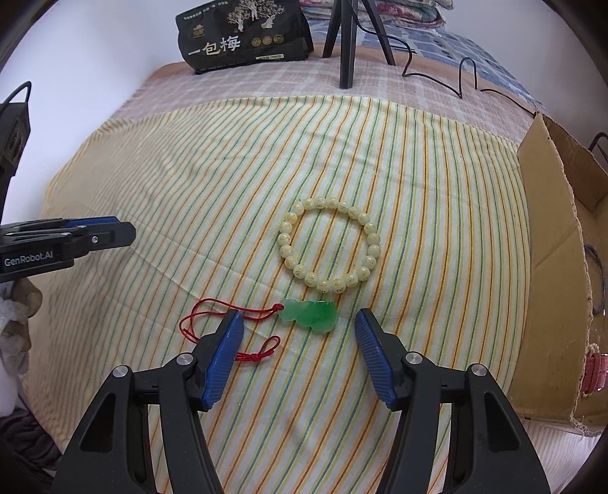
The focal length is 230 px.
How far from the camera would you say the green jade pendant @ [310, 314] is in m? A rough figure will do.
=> Approximately 0.12 m
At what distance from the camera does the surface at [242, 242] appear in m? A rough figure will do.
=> Approximately 0.14 m
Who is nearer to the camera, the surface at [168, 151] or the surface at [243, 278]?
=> The surface at [243, 278]
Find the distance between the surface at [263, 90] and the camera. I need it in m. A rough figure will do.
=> Approximately 0.23 m
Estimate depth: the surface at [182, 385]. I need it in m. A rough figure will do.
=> Approximately 0.06 m
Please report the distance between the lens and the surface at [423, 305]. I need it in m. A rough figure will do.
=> Approximately 0.11 m
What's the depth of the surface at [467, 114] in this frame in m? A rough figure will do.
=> Approximately 0.19 m
